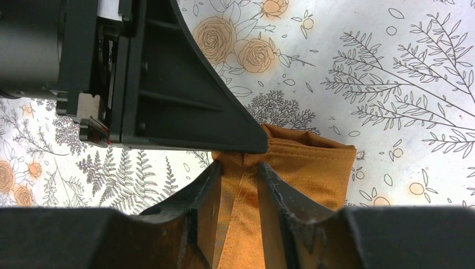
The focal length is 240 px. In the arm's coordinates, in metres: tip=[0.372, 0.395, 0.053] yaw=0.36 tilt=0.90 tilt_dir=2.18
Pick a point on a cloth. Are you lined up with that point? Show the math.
Cloth: pixel (311, 159)
Where the gripper would land if lowered straight down: (241, 165)
Offset right in the image: about 0.043 m
Offset up in the image: about 0.003 m
Image right, in the arm's axes = (cos(yaw), sin(yaw)) = (cos(0.36), sin(0.36)) = (0.936, 0.352)
Image up, in the arm's axes = (-sin(yaw), cos(yaw)) = (-0.352, 0.936)
Move = offset right * image right + offset up * image up = 0.043 * (0.936, 0.352) + 0.003 * (-0.352, 0.936) = (0.039, 0.018) m
New position = tip + move = (0.372, 0.395) + (0.039, 0.018) = (0.411, 0.413) m
Length of the move = sqrt(0.039^2 + 0.018^2) = 0.043 m
Lined up (within 0.02 m)? 0.043 >= 0.02, so no
